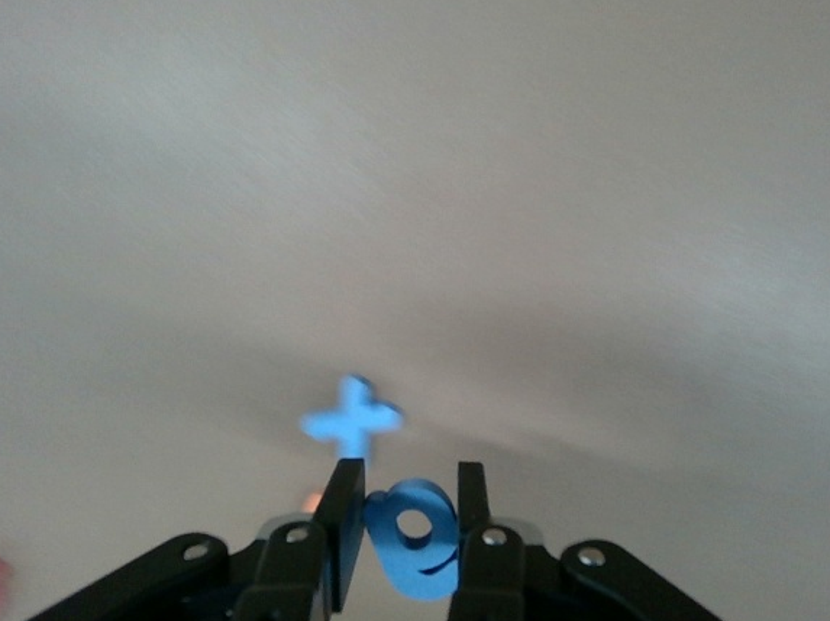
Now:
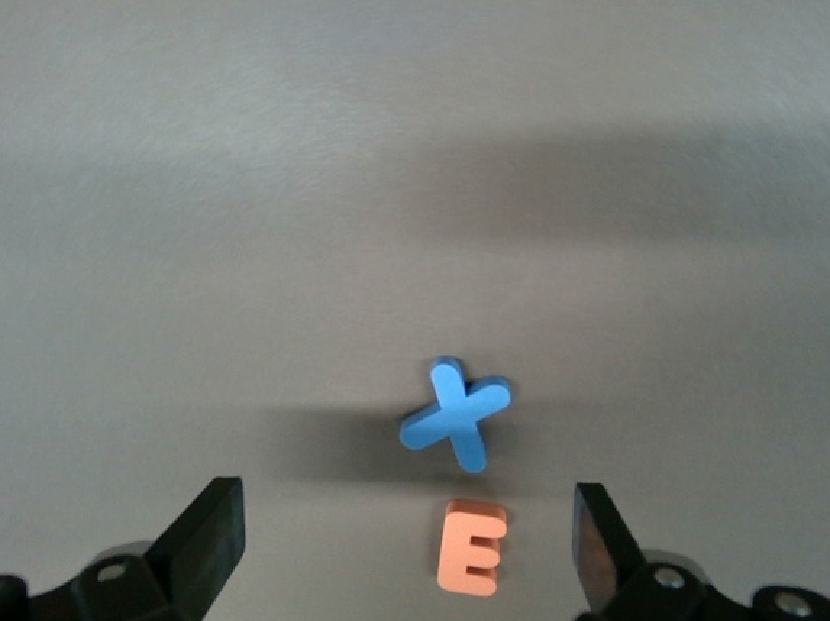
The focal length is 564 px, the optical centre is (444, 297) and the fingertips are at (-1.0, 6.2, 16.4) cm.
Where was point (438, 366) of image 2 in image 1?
[346, 379]
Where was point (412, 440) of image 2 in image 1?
[310, 428]
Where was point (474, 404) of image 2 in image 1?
[365, 414]
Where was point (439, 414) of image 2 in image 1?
[335, 414]
